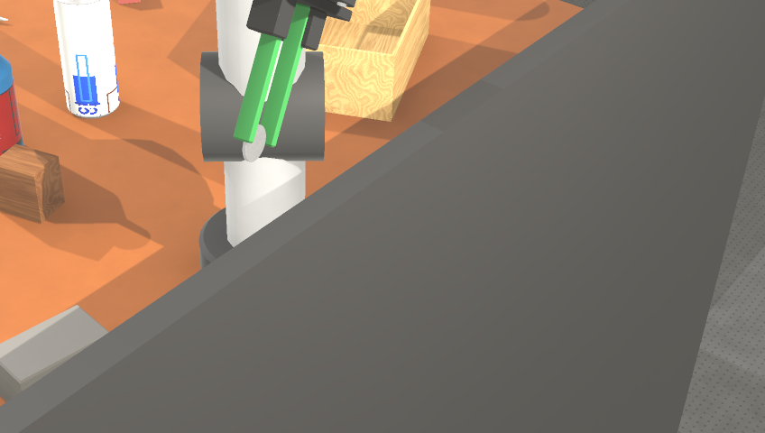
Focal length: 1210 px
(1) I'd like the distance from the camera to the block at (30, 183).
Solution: 106.0 cm.
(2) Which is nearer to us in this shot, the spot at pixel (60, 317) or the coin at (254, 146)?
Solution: Closer: the coin at (254, 146)
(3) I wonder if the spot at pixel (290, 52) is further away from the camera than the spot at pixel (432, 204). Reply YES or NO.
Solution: NO
